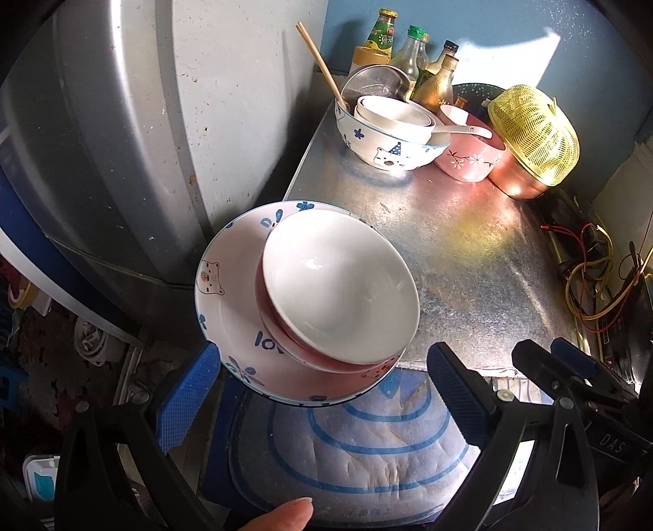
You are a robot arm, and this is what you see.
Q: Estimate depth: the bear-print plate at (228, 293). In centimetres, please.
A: 20.7 cm
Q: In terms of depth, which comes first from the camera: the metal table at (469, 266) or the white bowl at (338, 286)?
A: The white bowl
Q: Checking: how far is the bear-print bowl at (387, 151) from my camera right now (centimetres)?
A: 30.8 cm
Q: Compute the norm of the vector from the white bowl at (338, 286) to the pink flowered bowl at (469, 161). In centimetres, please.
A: 36.7 cm
